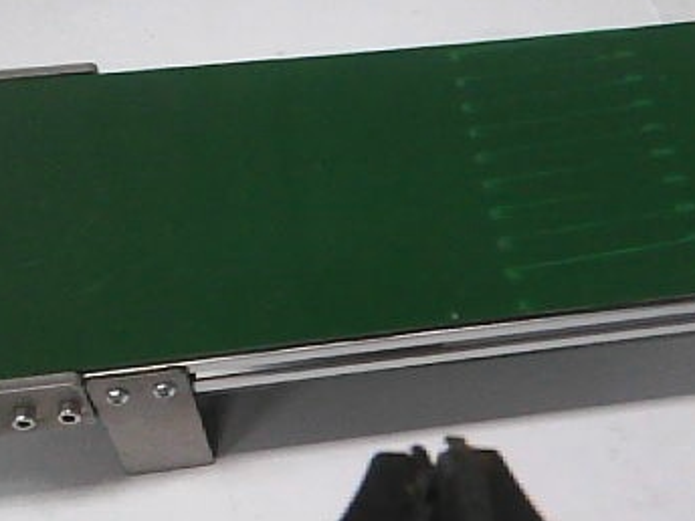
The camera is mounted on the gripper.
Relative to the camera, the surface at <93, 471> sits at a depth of 39.9 centimetres.
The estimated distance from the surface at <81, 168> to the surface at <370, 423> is 15.2 centimetres.
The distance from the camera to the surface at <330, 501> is 38.6 centimetres.
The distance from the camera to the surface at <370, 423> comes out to 40.6 centimetres.
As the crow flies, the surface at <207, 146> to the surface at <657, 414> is 21.4 centimetres.
